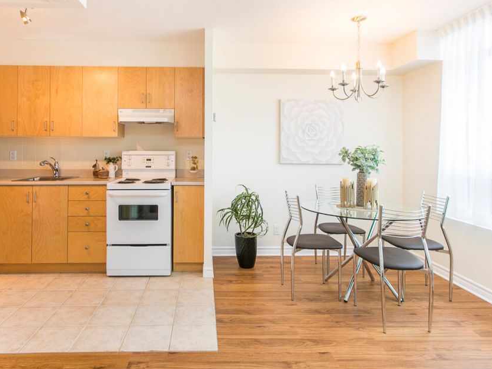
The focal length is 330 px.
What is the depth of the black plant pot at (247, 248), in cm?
357.2
